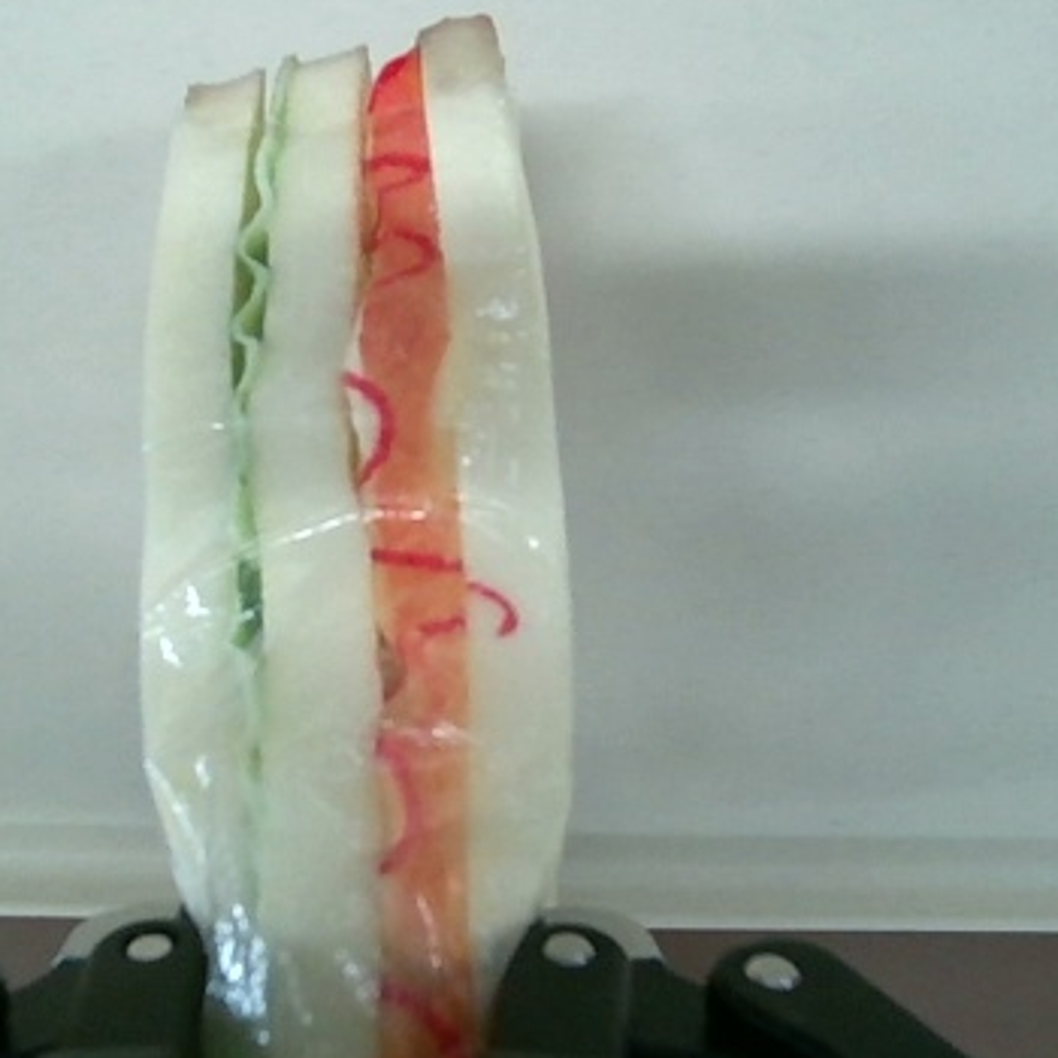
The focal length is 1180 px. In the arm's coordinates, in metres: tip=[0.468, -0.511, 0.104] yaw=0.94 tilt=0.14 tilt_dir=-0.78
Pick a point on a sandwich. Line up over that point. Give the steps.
Sandwich: pixel (361, 584)
Spot straight below the gripper: (377, 853)
Error right in the picture ≈ 0.003 m
Error up in the picture ≈ 0.053 m
Picture right, in the arm's axes = (cos(yaw), sin(yaw)) = (cos(0.94), sin(0.94)) = (0.590, 0.808)
Picture up, in the arm's axes = (-sin(yaw), cos(yaw)) = (-0.808, 0.590)
Move = error right · picture right + error up · picture up = 0.003 · (0.590, 0.808) + 0.053 · (-0.808, 0.590) = (-0.041, 0.034) m
Goal = tip + move = (0.468, -0.511) + (-0.041, 0.034) = (0.427, -0.477) m
Distance to move = √((-0.041)² + 0.034²) = 0.053 m
Lined up already (within 0.02 m)? 0.053 ≥ 0.02, so no
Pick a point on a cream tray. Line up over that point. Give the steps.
Cream tray: pixel (941, 191)
Spot straight below the gripper: (377, 853)
Error right in the picture ≈ 0.106 m
Error up in the picture ≈ 0.082 m
Picture right, in the arm's axes = (cos(yaw), sin(yaw)) = (cos(0.94), sin(0.94)) = (0.590, 0.808)
Picture up, in the arm's axes = (-sin(yaw), cos(yaw)) = (-0.808, 0.590)
Move = error right · picture right + error up · picture up = 0.106 · (0.590, 0.808) + 0.082 · (-0.808, 0.590) = (-0.004, 0.134) m
Goal = tip + move = (0.468, -0.511) + (-0.004, 0.134) = (0.464, -0.377) m
Distance to move = √((-0.004)² + 0.134²) = 0.134 m
Lined up already (within 0.02 m)? 0.134 ≥ 0.02, so no
